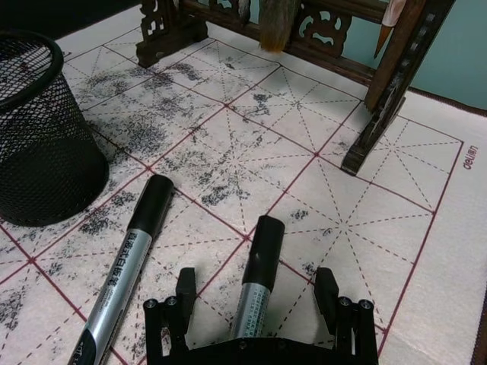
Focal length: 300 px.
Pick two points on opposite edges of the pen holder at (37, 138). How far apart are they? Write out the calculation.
Physical span ~ 12.1 cm
Edges: (54, 42), (54, 223)
Span in the image = 223 - 42 = 181 px
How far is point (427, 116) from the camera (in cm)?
29.7
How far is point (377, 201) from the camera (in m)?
0.231
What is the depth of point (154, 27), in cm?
33.3
